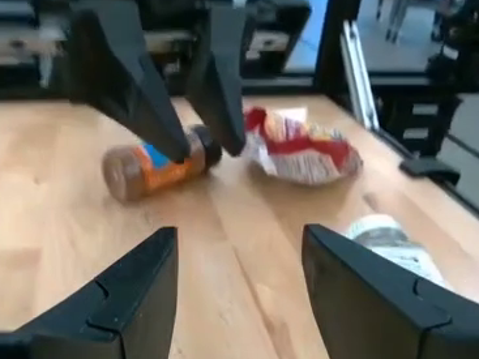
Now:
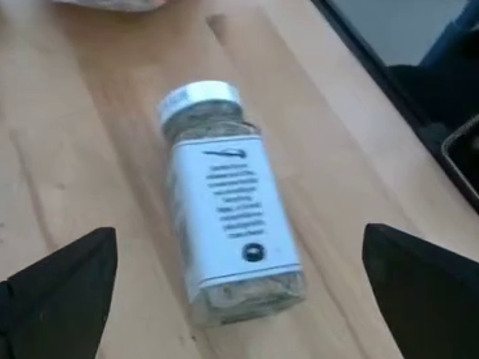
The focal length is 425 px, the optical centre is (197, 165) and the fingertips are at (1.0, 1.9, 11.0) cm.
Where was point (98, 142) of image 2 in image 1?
[292, 262]
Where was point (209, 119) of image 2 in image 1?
[382, 239]
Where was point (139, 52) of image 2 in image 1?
[313, 212]
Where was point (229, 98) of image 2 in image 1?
[395, 227]
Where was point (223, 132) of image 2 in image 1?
[396, 246]
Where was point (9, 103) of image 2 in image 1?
[229, 232]
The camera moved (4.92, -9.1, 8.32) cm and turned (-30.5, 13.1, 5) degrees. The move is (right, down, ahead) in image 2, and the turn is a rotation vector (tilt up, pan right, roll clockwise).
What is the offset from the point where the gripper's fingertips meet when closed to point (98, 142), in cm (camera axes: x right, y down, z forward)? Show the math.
Match in image 1: (292, 262)
Lens distortion: small
With the camera's turn undone = (292, 262) rotated by (30.5, -13.1, -5) degrees = (190, 25)
Shift in y = 25 - 142 = -117 px
Pixels from centre = 25 - 165 = -140 px
Depth = (focal length * move down - pixels from centre * move ahead) / shift = (425 * (-9.1) - (-140) * 8.32) / (-117) = (-3867.5 - (-1164.8)) / (-117) = -2702.7 / (-117) = 23.1 cm
Right of the camera = (x - centre x) * depth / focal length = (98 - 197) * 23.1 / 425 = -5.4 cm
Down from the camera = (y - centre y) * depth / focal length = (142 - 165) * 23.1 / 425 = -1.3 cm
Offset = (right, down, depth) - fingertips = (-5.4, -1.3, 23.1) - (1.0, 1.9, 11.0) = (-6.4, -3.2, 12.1) cm
Between the fingers? no
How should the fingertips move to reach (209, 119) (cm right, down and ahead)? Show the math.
Match in image 1: (382, 239)
Lens distortion: small
With the camera's turn undone = (382, 239) rotated by (30.5, -13.1, -5) degrees = (276, -5)
Shift in y = -5 - 119 = -124 px
Pixels from centre = -5 - 165 = -170 px
Depth = (focal length * move down - pixels from centre * move ahead) / shift = (425 * (-9.1) - (-170) * 8.32) / (-124) = (-3867.5 - (-1414.4)) / (-124) = -2453.1 / (-124) = 19.8 cm
Right of the camera = (x - centre x) * depth / focal length = (209 - 197) * 19.8 / 425 = 0.6 cm
Down from the camera = (y - centre y) * depth / focal length = (119 - 165) * 19.8 / 425 = -2.1 cm
Offset = (right, down, depth) - fingertips = (0.6, -2.1, 19.8) - (1.0, 1.9, 11.0) = (-0.4, -4.0, 8.8) cm
Between the fingers? no
